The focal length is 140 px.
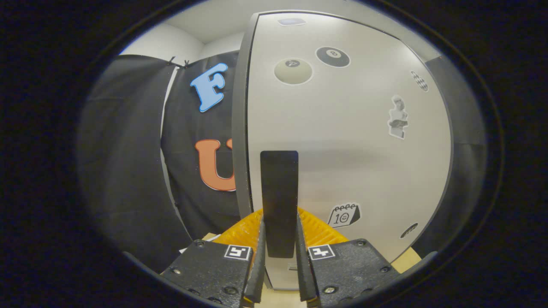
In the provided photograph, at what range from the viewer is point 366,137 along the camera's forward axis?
5.42 inches

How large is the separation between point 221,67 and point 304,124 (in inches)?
36.75

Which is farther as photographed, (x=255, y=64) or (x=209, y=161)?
(x=209, y=161)

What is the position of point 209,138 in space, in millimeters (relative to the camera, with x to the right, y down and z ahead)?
(-377, -102, 684)

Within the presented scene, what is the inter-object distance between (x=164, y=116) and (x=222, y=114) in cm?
49.0

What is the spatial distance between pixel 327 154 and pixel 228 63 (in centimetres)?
98.7

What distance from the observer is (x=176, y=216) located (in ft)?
2.10

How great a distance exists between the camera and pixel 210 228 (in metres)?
0.66

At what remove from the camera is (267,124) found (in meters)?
0.15

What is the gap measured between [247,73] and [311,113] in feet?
0.35

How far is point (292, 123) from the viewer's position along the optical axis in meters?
0.15

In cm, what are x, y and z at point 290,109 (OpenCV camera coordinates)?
(1.4, -5.9, 14.9)

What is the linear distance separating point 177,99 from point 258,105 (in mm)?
939

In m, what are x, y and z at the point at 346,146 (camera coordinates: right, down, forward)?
(0.078, -0.012, 0.142)

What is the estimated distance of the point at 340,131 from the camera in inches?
5.60

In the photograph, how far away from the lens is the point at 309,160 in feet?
0.49

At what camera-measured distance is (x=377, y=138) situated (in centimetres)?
13.6

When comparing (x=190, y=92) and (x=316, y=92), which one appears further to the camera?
(x=190, y=92)

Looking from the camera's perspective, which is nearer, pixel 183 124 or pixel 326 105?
pixel 326 105

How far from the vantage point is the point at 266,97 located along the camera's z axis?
15.2 centimetres

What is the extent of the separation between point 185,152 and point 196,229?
59.5 centimetres
